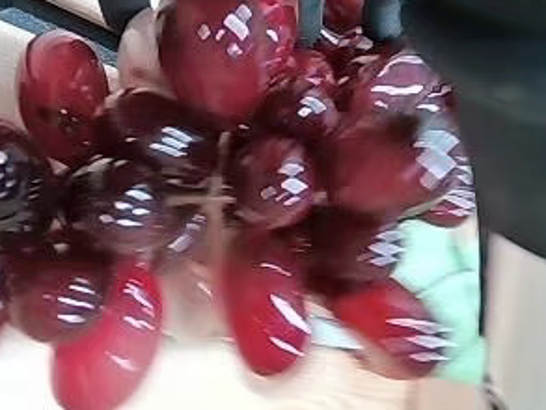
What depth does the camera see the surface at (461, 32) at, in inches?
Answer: Approx. 2.4 inches.
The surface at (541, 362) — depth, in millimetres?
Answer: Approx. 76 millimetres.
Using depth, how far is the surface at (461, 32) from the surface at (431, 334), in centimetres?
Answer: Approx. 7.7 centimetres.
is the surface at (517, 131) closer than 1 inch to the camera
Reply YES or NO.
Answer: NO.
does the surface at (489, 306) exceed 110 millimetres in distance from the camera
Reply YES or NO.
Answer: NO.
